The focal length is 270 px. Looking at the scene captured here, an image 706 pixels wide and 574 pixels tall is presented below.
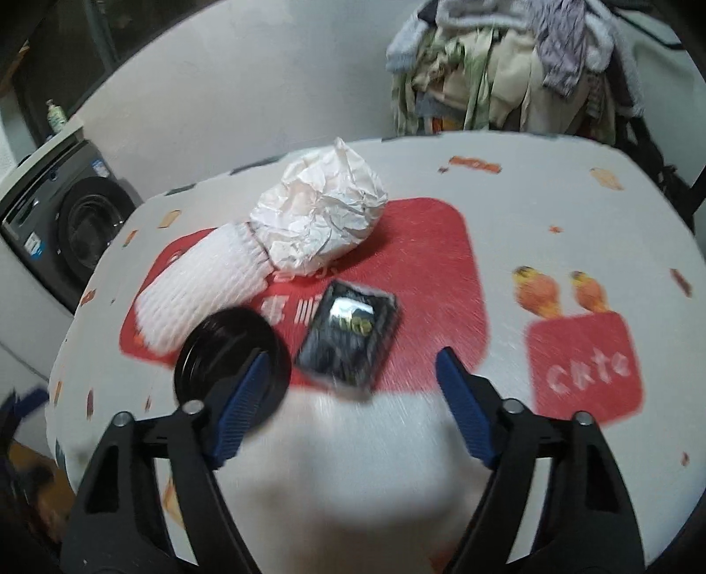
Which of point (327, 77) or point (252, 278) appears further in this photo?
point (327, 77)

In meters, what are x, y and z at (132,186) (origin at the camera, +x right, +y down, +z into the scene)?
(-1.044, -0.457, 0.903)

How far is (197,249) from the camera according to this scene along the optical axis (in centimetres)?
20.0

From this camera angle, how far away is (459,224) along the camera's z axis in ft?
0.706

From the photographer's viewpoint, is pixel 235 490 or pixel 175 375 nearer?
pixel 235 490

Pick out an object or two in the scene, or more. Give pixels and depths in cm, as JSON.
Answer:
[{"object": "crumpled paper", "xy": [318, 217], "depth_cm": 21.4}, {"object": "black packet", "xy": [349, 336], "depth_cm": 15.6}, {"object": "tablecloth", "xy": [552, 186], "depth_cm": 22.0}, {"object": "black round lid", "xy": [221, 349], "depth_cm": 18.5}, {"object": "white foam sleeve", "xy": [199, 287], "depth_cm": 18.9}]

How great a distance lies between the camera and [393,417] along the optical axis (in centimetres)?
13.8

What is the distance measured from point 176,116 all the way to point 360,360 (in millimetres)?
1155

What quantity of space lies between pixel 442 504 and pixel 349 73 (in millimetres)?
1103

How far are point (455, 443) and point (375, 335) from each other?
3.07 inches

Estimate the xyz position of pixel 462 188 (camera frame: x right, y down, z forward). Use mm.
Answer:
(109, -94, 243)

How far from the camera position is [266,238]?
9.10 inches

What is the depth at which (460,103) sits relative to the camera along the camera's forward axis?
49.5 cm

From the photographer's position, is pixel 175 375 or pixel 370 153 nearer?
pixel 175 375

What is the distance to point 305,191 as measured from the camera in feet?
0.752

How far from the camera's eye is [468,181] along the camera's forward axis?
0.249 meters

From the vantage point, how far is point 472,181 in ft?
0.813

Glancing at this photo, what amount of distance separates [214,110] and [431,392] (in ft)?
3.679
